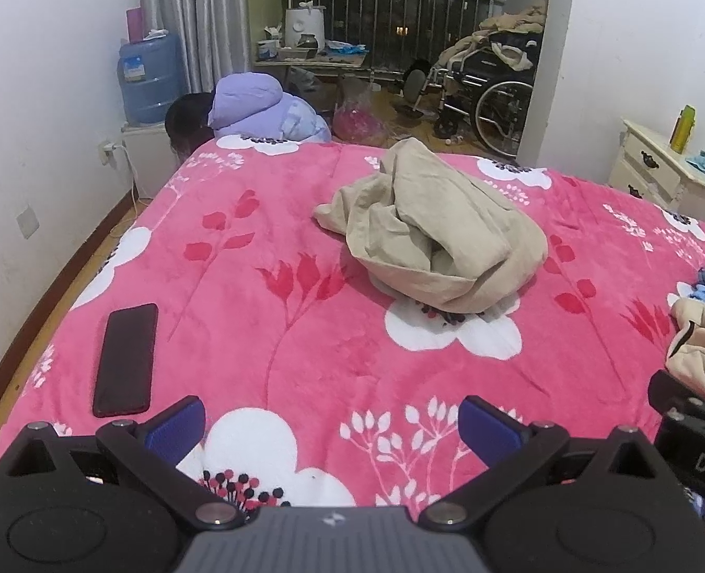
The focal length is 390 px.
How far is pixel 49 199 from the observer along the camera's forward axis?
1.015m

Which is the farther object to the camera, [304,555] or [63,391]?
[63,391]

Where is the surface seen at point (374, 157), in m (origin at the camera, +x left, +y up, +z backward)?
(-0.049, 0.279, -0.809)

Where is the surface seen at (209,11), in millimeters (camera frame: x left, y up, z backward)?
(570, 1150, -1230)

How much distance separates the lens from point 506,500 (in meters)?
0.063

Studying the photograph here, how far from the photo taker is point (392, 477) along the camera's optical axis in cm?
33.7

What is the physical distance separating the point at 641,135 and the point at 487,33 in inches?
39.74

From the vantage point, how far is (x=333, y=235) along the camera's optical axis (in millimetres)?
601

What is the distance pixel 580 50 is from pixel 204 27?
1648mm

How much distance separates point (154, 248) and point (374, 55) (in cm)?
302.6

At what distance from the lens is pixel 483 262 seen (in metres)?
0.434

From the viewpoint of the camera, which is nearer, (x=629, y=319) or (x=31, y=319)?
(x=629, y=319)

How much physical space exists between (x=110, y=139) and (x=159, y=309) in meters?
1.278

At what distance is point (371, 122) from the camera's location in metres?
2.083

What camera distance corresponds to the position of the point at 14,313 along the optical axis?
891 mm

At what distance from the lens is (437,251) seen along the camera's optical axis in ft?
1.539

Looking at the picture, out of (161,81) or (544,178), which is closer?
(544,178)

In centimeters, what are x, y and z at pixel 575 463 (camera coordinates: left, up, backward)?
(-5.6, -4.3, -7.8)

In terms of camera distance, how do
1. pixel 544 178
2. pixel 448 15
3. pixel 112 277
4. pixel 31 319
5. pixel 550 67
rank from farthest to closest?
pixel 448 15 > pixel 550 67 > pixel 31 319 > pixel 544 178 > pixel 112 277

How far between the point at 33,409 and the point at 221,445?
10.38 inches

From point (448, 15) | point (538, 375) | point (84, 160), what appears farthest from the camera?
point (448, 15)

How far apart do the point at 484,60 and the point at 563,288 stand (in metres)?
1.865

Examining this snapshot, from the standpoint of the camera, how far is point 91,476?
0.073m
